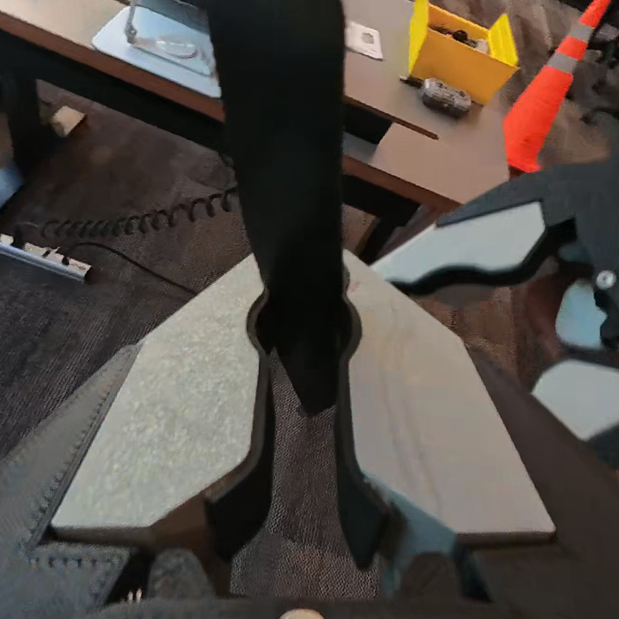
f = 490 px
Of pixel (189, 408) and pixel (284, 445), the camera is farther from pixel (284, 445).
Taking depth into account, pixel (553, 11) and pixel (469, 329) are 371 cm apart.
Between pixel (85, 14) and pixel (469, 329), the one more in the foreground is pixel (85, 14).
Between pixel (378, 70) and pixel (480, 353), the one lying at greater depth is pixel (378, 70).
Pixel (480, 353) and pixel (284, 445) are 122 cm apart.
